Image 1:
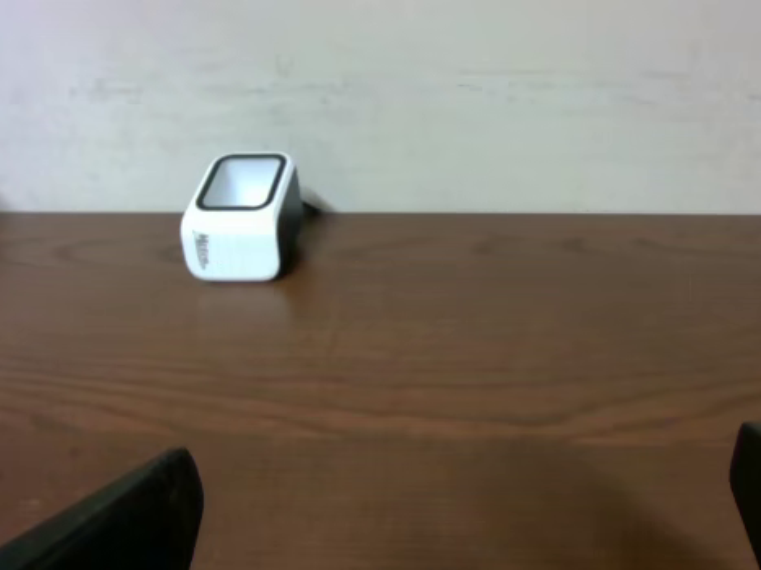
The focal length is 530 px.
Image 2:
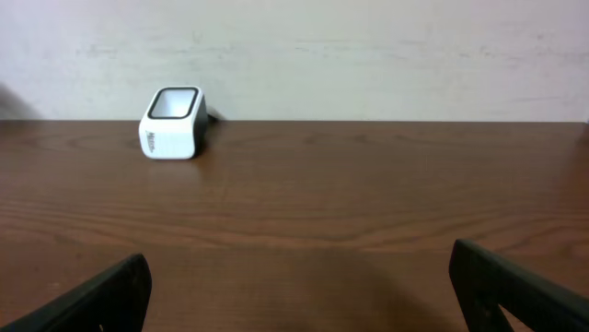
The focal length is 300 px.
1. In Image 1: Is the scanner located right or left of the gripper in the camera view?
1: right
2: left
2: left
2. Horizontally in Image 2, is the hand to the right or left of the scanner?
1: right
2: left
1: right
